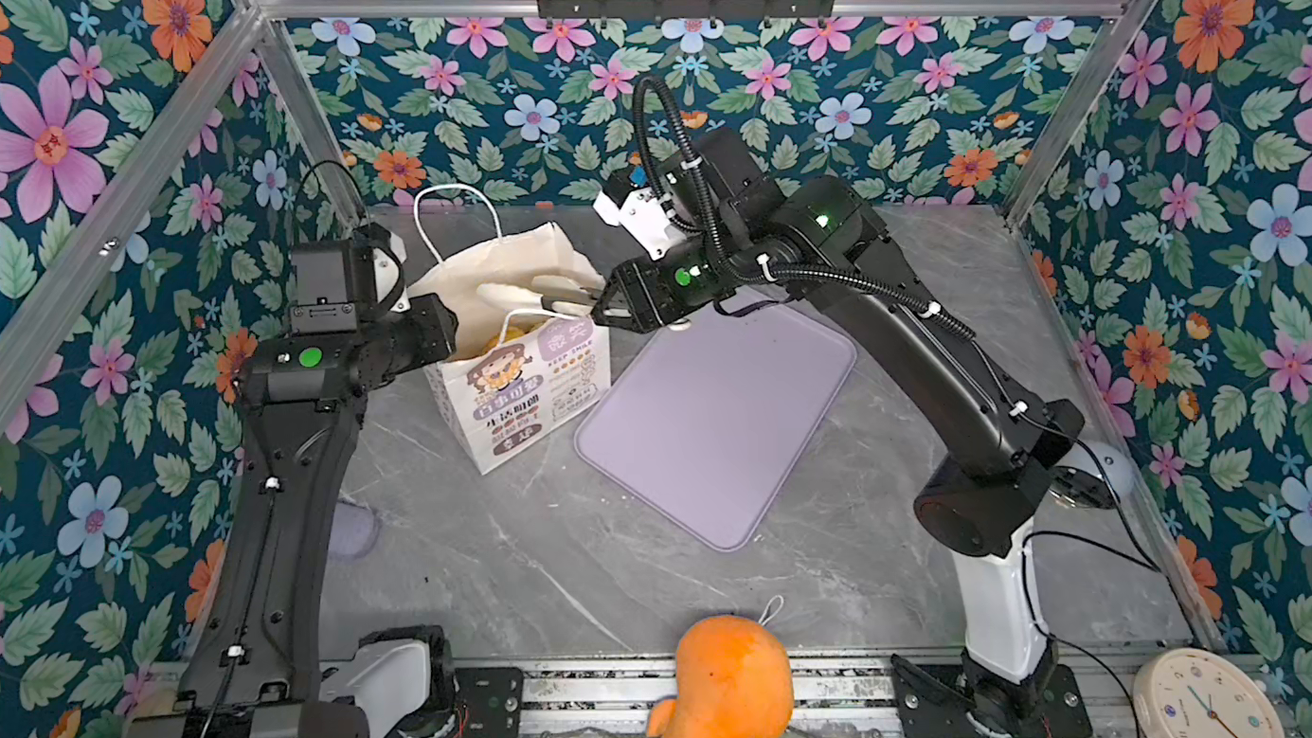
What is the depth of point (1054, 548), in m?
0.86
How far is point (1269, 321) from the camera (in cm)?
77.3
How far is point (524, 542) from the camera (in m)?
0.88
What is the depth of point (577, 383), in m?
0.91
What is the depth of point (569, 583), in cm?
84.8
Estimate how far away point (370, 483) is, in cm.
92.7
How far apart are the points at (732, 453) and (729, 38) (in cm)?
59.2
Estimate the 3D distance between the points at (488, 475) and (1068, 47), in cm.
102.9
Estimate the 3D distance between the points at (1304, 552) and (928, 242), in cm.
61.0
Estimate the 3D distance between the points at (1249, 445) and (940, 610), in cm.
40.4
